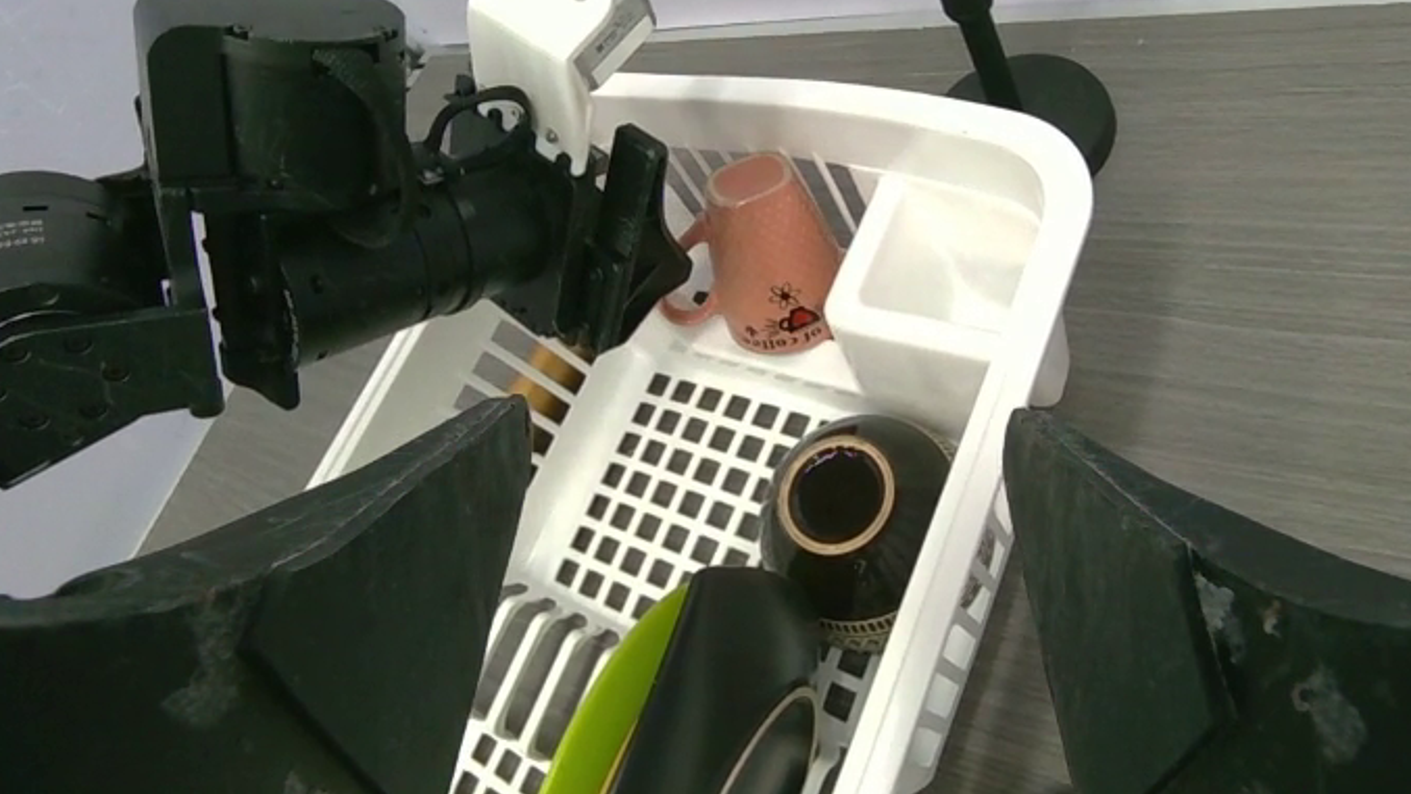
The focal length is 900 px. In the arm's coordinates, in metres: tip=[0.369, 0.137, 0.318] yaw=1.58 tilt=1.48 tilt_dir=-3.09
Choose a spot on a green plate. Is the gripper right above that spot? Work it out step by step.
Green plate: at (605, 720)
Going straight down, the gripper lands at: (1066, 721)
Error right in the image ≈ -0.145 m
Error up in the image ≈ -0.009 m
Image right, in the arm's axes = (cos(yaw), sin(yaw)) = (cos(1.58), sin(1.58)) = (-0.009, 1.000)
Image up, in the arm's axes = (-sin(yaw), cos(yaw)) = (-1.000, -0.009)
Move = error right × image right + error up × image up = -0.145 × (-0.009, 1.000) + (-0.009) × (-1.000, -0.009) = (0.010, -0.145) m
Target = tip + move = (0.369, 0.137) + (0.010, -0.145) = (0.379, -0.008) m
Length of the move = √(0.010² + (-0.145)²) = 0.145 m
Lined up (within 0.02 m)? 0.145 ≥ 0.02, so no
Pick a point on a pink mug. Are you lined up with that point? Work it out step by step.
Pink mug: at (763, 230)
Going straight down, the gripper lands at: (1066, 721)
Error right in the image ≈ -0.090 m
Error up in the image ≈ 0.210 m
Image right, in the arm's axes = (cos(yaw), sin(yaw)) = (cos(1.58), sin(1.58)) = (-0.009, 1.000)
Image up, in the arm's axes = (-sin(yaw), cos(yaw)) = (-1.000, -0.009)
Move = error right × image right + error up × image up = -0.090 × (-0.009, 1.000) + 0.210 × (-1.000, -0.009) = (-0.209, -0.092) m
Target = tip + move = (0.369, 0.137) + (-0.209, -0.092) = (0.160, 0.045) m
Length of the move = √((-0.209)² + (-0.092)²) = 0.228 m
Lined up (within 0.02 m)? 0.228 ≥ 0.02, so no
